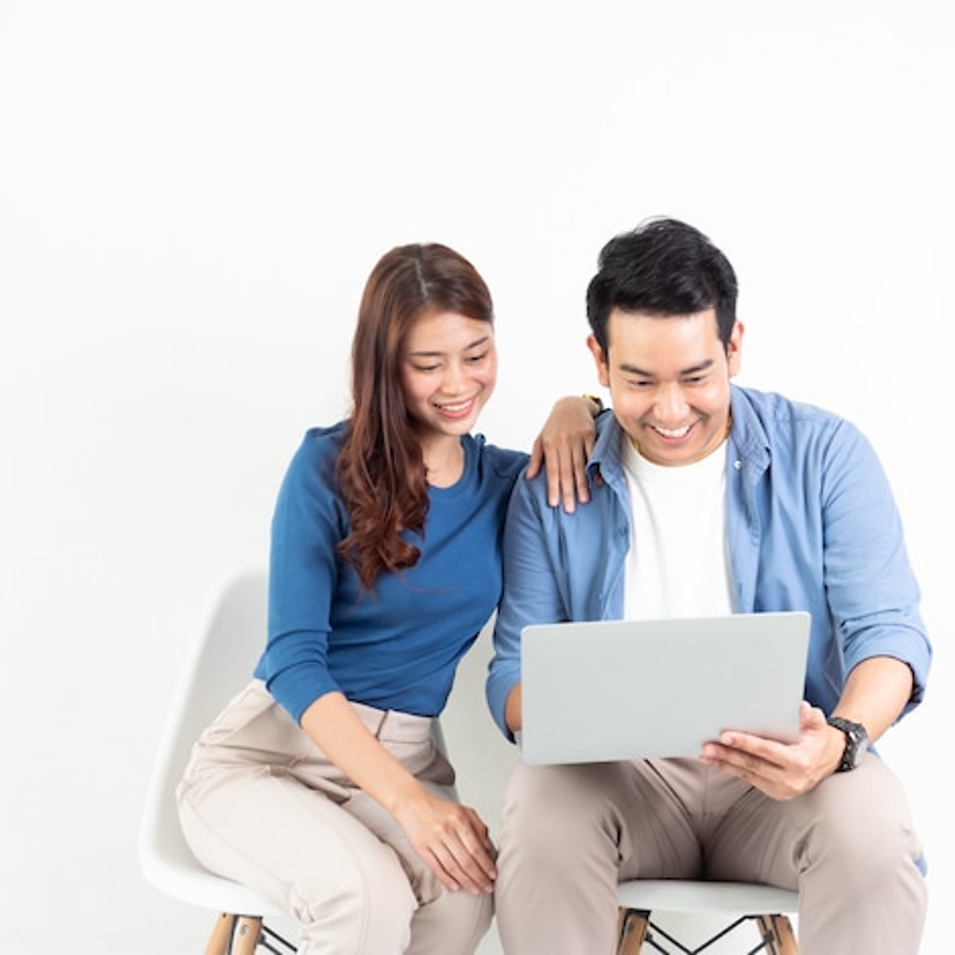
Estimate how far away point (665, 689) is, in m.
1.769
